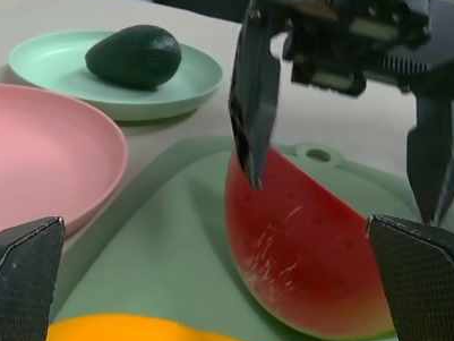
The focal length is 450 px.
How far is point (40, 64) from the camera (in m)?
0.429
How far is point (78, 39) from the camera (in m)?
0.482
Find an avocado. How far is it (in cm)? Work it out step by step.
Position in the image: (139, 57)
Edges: (85, 57), (181, 57)
Span in pixels = 181 − 85 = 96 px
Actual span ≈ 9.1 cm
Depth = focal length × actual span / span in pixels = 450 × 9.1 / 96 = 42.7 cm
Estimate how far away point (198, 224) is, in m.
0.254
